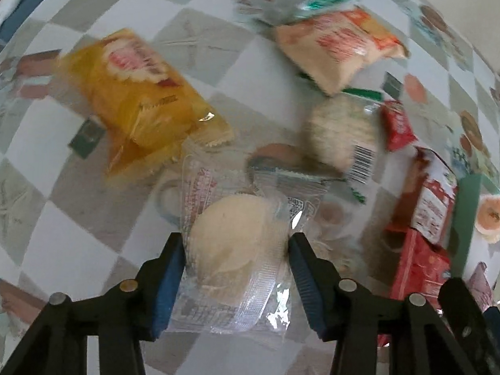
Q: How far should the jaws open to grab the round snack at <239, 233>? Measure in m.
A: I'd say 0.035 metres.
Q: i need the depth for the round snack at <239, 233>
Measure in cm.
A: About 9.9 centimetres.
